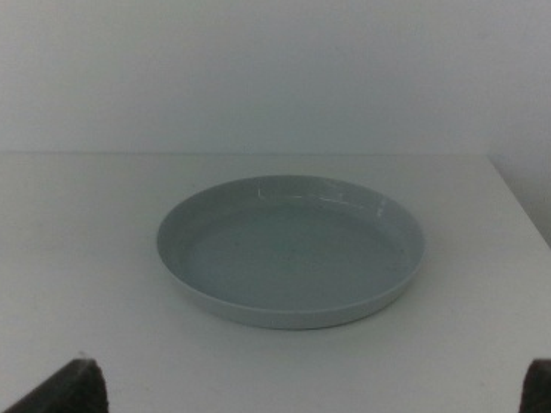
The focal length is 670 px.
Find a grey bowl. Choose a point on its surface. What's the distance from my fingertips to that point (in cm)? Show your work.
Where the fingertips would meet: pixel (315, 409), depth ≈ 11.9 cm
Grey bowl: pixel (293, 248), depth ≈ 48.5 cm
Forward = object depth − fingertip depth = 48.5 − 11.9 = 36.6 cm
Right of the fingertips ≈ 0.4 cm
Down from the fingertips ≈ -1.8 cm
Distance = √(forward² + right² + down²) = √(36.6² + 0.4² + (-1.8)²) = 36.6 cm
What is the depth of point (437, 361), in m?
0.391
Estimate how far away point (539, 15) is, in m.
0.595
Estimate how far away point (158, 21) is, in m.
0.589
